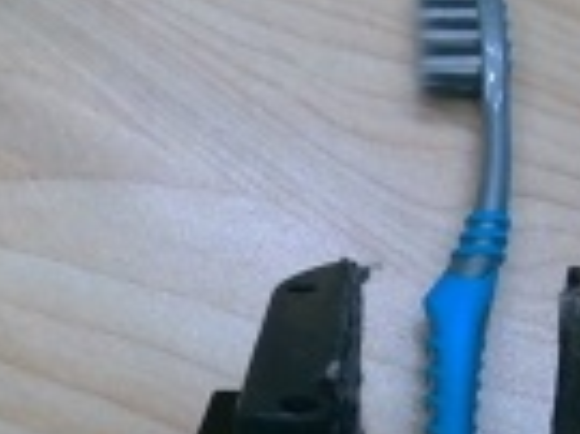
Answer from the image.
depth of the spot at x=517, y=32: 19.1cm.
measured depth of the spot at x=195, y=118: 18.4cm.
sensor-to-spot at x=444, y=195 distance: 17.3cm.
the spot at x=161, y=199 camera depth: 17.5cm.
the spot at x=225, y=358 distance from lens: 15.9cm.
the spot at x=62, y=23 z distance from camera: 19.6cm.
